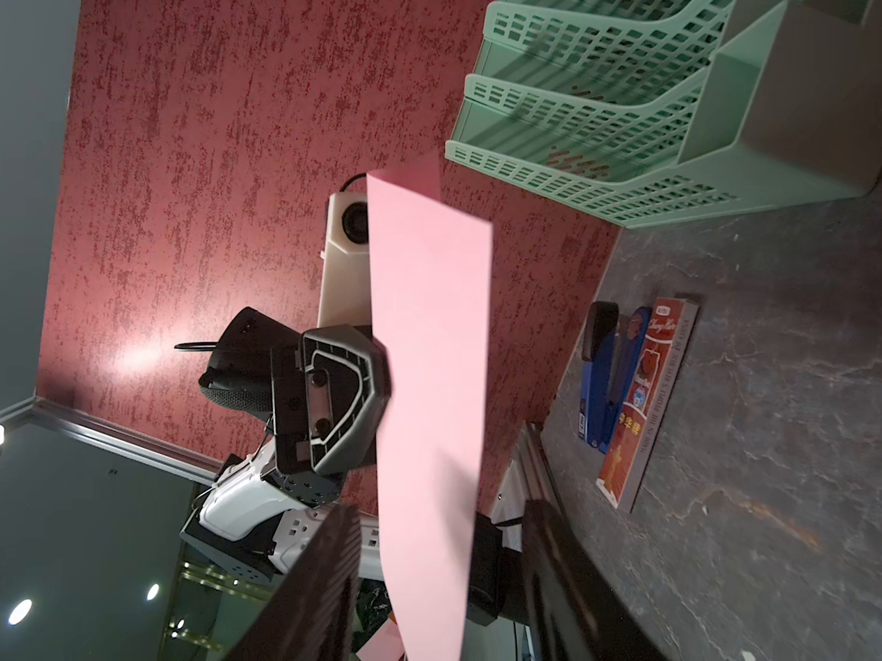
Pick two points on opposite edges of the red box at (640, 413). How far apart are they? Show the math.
Actual size ≈ 19.3 cm
Endpoints: (611, 503), (679, 299)
Size in the image = √((679 - 611)² + (503 - 299)²) = 215 px
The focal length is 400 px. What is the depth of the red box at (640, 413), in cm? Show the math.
Distance = focal length × actual size / size in the image = 400 × 19.3 / 215 = 35.9 cm
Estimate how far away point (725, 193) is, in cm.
32.7
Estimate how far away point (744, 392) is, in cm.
29.1
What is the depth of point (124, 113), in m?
0.69
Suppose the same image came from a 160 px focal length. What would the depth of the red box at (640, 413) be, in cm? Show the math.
Distance = focal length × actual size / size in the image = 160 × 19.3 / 215 = 14.4 cm
